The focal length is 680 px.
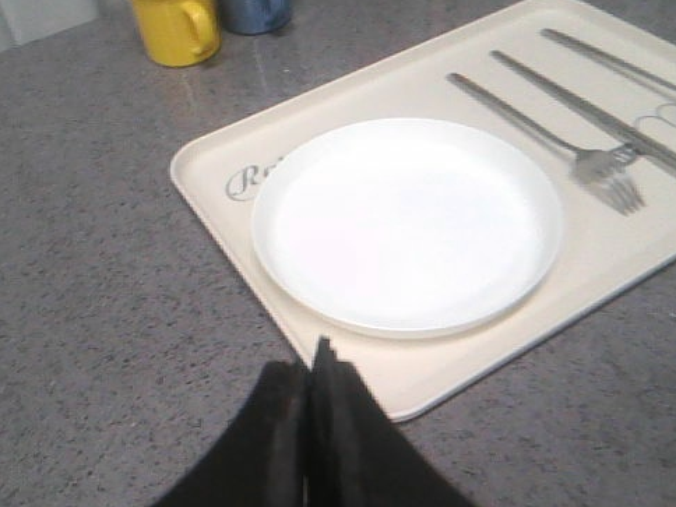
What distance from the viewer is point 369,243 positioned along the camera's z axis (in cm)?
41.9

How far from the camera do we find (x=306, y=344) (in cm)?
37.2

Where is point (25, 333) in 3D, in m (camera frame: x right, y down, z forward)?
(-0.183, 0.047, 0.398)

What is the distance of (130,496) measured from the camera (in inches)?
12.74

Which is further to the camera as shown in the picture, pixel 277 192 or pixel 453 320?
pixel 277 192

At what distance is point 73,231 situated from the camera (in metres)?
0.456

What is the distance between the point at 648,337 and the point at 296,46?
37.8 centimetres

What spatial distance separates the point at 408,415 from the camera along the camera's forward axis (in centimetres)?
33.5

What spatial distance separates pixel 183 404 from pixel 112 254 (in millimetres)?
129

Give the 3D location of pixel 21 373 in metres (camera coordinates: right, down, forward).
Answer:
(-0.176, 0.067, 0.377)

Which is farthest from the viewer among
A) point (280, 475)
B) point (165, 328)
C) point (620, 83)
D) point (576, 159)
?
point (620, 83)

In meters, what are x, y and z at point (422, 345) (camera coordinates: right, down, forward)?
(0.045, 0.049, 0.369)

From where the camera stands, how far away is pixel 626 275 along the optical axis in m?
0.390

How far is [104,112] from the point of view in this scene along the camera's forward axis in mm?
551

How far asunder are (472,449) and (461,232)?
139 millimetres

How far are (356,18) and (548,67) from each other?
0.590 feet

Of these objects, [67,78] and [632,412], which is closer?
[632,412]

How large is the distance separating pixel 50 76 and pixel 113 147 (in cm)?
13.7

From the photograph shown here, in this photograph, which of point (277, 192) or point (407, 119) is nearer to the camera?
point (277, 192)

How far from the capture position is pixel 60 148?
52.3cm

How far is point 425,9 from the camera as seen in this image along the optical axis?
62.3cm

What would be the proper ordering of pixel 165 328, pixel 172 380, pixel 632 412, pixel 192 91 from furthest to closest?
1. pixel 192 91
2. pixel 165 328
3. pixel 172 380
4. pixel 632 412

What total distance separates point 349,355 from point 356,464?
0.287 m
